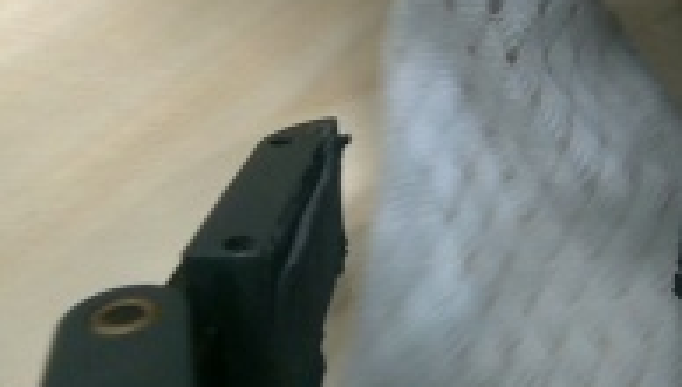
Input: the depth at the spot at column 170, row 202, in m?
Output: 0.128m.
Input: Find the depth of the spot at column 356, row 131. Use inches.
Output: 4.6in.
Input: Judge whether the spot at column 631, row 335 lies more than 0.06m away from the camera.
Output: Yep.
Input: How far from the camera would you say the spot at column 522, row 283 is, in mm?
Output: 94mm.
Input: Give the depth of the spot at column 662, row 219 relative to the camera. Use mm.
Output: 95mm.
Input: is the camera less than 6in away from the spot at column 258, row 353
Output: Yep.
